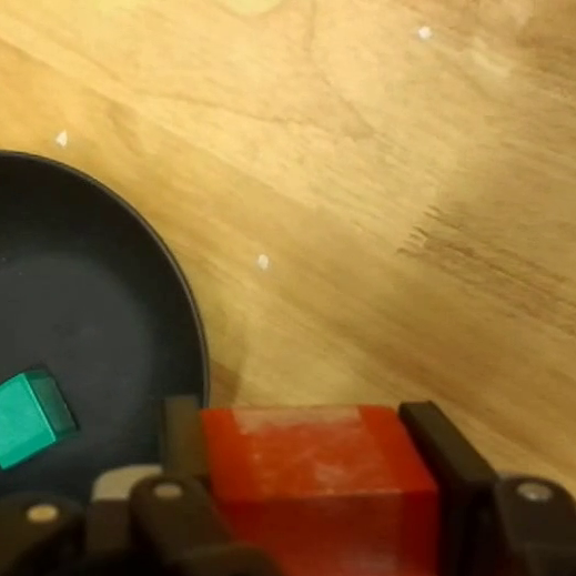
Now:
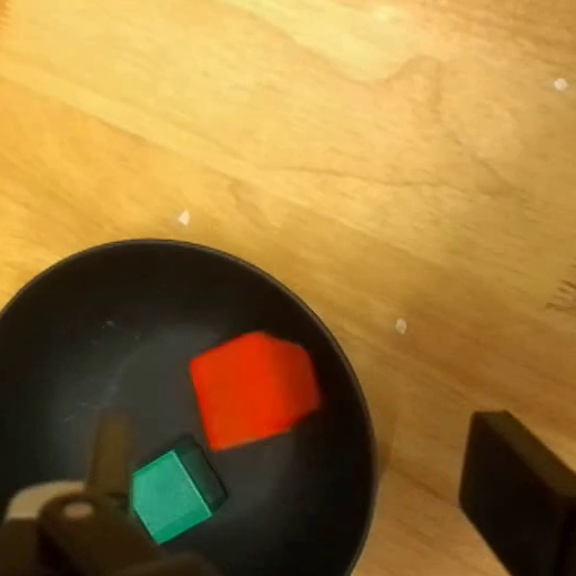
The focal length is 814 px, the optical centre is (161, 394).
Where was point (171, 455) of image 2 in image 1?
[21, 379]
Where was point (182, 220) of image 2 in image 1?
[60, 141]
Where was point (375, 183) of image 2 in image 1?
[247, 117]
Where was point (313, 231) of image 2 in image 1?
[185, 161]
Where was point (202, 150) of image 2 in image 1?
[83, 70]
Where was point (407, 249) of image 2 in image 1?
[273, 185]
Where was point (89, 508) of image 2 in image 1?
on the gripper
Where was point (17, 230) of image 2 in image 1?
out of view
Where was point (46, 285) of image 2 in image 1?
out of view
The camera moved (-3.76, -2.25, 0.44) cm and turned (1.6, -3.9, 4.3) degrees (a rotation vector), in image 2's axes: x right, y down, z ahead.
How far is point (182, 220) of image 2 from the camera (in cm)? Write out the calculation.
In image 1: (60, 141)
Lens distortion: small
Without the rotation = (60, 141) rotated by (-1.6, 3.9, -4.3) degrees = (99, 173)
Parallax in x = 99 − 182 = -83 px
Pixels from centre = 99 − 161 = -62 px
Depth = (focal length × move right − pixels from centre × move ahead) / parallax = (814 × (-3.76) − (-62) × 0.44) / (-83) = (-3060.64 − (-27.28)) / (-83) = -3033.36 / (-83) = 36.5 cm
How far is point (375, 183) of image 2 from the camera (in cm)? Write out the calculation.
In image 1: (247, 117)
Lens distortion: small
Without the rotation = (247, 117) rotated by (-1.6, 3.9, -4.3) degrees = (282, 132)
Parallax in x = 282 − 375 = -93 px
Pixels from centre = 282 − 161 = 121 px
Depth = (focal length × move right − pixels from centre × move ahead) / parallax = (814 × (-3.76) − 121 × 0.44) / (-93) = (-3060.64 − 53.24) / (-93) = -3113.88 / (-93) = 33.5 cm
